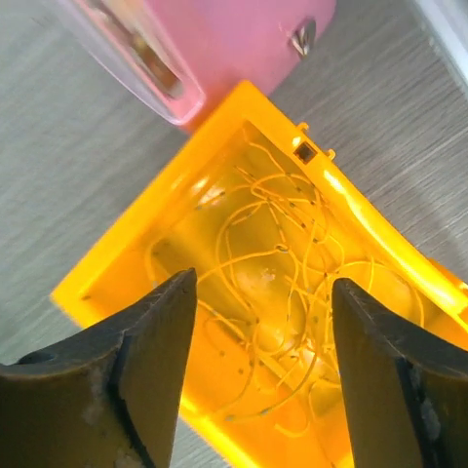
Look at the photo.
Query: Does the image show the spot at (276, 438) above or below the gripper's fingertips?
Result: below
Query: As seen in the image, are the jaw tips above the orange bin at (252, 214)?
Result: no
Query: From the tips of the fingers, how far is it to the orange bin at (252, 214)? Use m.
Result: 0.093
